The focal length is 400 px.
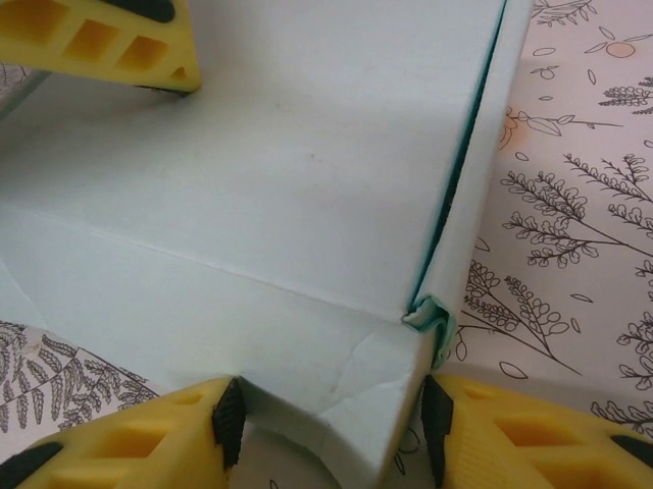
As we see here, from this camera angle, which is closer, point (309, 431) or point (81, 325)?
point (309, 431)

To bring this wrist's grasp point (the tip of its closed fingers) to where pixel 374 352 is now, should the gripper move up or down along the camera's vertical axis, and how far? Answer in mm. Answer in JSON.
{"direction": "up", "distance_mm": 16}

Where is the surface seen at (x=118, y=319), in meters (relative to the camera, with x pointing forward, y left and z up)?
(0.104, 0.055, -0.020)

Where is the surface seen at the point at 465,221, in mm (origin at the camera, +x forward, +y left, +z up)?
(78, -27, 4)

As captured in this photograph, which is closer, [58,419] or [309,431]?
[309,431]

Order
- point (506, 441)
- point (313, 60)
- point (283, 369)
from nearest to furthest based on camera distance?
point (506, 441) → point (283, 369) → point (313, 60)

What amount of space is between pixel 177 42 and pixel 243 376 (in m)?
0.077

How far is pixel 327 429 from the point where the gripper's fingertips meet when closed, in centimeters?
1.2

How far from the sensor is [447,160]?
3.32 inches

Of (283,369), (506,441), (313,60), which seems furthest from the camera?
(313,60)

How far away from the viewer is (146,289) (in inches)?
3.69

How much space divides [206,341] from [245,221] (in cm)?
3.0

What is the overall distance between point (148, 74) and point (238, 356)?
0.227 feet

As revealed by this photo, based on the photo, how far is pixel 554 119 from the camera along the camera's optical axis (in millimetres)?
135

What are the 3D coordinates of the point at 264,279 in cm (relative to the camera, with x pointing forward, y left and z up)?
(7.9, 1.3, -0.7)

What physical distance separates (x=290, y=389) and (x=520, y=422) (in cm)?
4.4

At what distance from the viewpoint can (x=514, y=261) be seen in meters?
0.111

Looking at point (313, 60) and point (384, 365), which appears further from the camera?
point (313, 60)

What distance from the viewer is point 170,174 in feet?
0.319

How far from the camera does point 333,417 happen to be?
0.079 meters

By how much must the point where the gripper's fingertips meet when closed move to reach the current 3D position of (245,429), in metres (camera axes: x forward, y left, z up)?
(0.008, 0.023, -0.012)

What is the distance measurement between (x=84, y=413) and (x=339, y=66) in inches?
4.70

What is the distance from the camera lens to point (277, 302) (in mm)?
79

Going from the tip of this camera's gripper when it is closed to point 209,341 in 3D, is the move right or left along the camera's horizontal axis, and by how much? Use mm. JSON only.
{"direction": "left", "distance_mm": 29}

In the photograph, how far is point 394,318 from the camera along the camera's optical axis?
70 mm

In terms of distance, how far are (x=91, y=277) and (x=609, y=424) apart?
11.5 centimetres

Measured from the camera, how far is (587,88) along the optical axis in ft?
0.459
